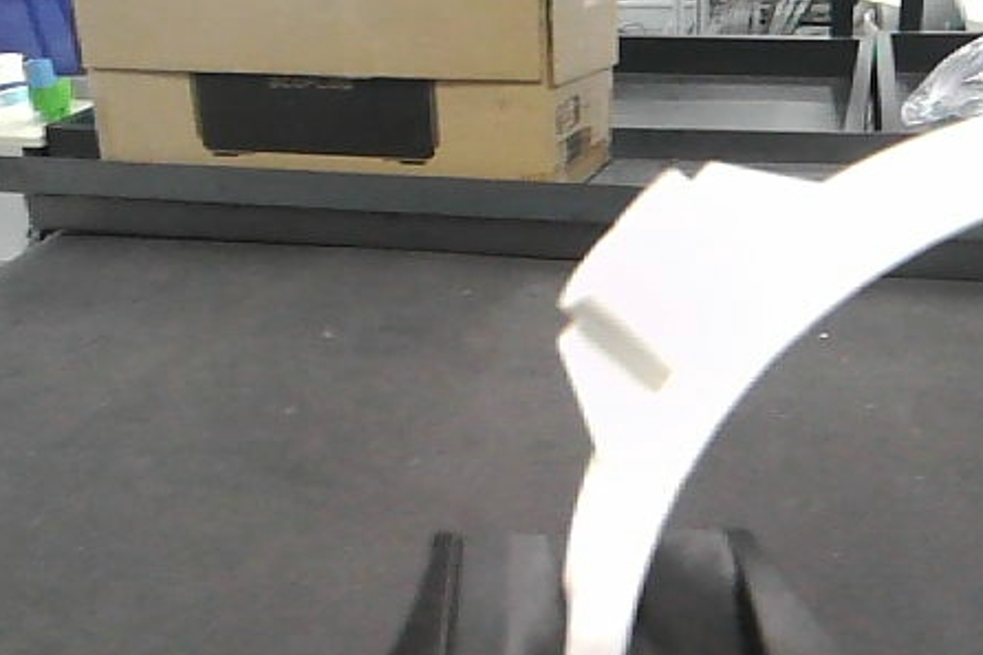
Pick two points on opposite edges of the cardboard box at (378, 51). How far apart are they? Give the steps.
Actual span: about 50.2 cm
Edges: (84, 51), (616, 51)
Span in the image = 616 - 84 = 532 px
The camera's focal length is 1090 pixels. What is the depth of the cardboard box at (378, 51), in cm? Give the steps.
Depth = focal length * actual span / span in the image = 1090 * 50.2 / 532 = 102.9 cm
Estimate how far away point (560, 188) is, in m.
0.961
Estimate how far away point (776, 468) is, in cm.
70.1
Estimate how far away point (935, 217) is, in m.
0.094
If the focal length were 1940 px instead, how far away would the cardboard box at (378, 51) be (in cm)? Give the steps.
Depth = focal length * actual span / span in the image = 1940 * 50.2 / 532 = 183.1 cm
